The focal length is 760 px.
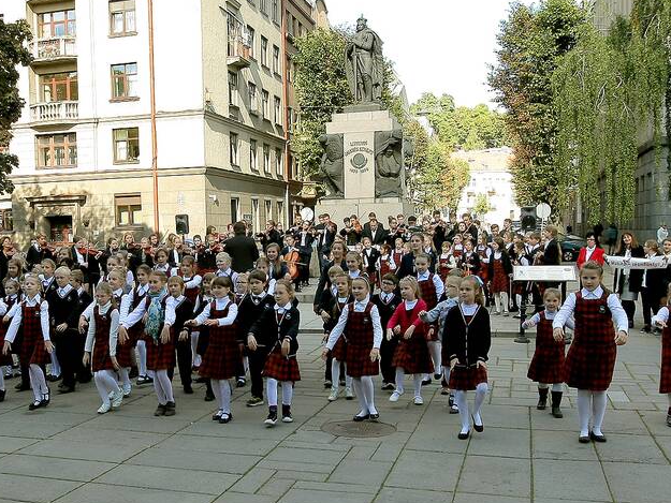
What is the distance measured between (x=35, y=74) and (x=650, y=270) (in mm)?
31733

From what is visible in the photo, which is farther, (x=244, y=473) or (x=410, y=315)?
(x=410, y=315)

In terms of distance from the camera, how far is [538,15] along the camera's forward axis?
130 feet

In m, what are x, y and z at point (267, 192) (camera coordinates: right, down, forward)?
(-4.27, -3.71, 47.34)

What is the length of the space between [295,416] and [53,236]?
31930mm

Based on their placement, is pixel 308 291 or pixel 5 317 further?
pixel 308 291

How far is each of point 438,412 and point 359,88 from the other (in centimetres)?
1813

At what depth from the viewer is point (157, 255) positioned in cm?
1202

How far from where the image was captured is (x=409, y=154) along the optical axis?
32.3 meters

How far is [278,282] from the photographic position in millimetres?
8713

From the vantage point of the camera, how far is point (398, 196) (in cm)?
2374

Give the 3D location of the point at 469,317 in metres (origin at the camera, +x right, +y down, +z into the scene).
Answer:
(1.34, 0.67, 7.86)

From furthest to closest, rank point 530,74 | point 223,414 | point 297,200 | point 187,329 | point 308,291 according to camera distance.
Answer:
1. point 297,200
2. point 530,74
3. point 308,291
4. point 187,329
5. point 223,414

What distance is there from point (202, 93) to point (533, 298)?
23327 millimetres

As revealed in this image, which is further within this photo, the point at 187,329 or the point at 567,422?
the point at 187,329

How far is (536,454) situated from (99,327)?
5166 millimetres

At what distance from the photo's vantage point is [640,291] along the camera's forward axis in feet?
54.8

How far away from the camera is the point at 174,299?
9.09 meters

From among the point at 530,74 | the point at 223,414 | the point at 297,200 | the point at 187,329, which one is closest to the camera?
the point at 223,414

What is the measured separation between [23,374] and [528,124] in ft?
113

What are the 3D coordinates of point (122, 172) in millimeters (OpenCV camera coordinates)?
(-10508, -3933, 36598)

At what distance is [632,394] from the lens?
392 inches

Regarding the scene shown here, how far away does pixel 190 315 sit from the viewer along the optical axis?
34.5 feet
